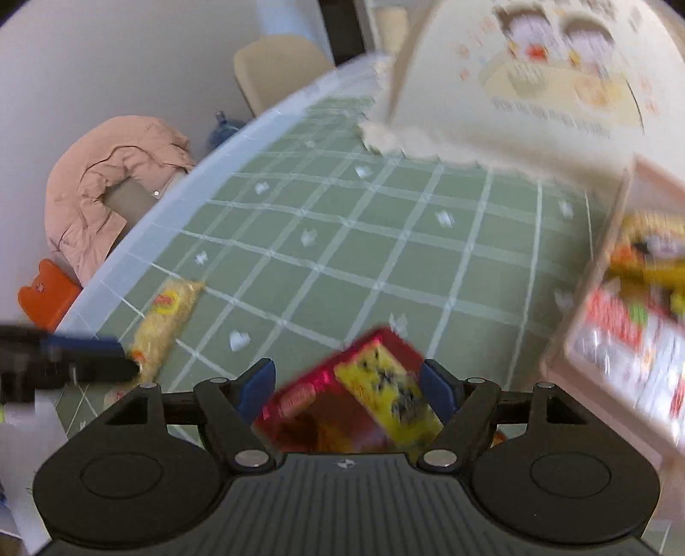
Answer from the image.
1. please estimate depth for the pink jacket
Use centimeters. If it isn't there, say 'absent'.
The camera is 70.8 cm from the pink jacket.
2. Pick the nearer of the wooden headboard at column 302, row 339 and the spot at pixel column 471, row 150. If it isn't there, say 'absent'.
absent
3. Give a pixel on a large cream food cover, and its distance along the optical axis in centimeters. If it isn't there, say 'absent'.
column 535, row 86, 21.3 cm
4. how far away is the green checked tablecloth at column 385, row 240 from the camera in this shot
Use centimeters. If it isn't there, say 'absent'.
Approximately 23.6 cm.
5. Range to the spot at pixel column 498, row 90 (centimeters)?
Approximately 23.8 cm.
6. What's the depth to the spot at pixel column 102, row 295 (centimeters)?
I'd say 28.5 cm.
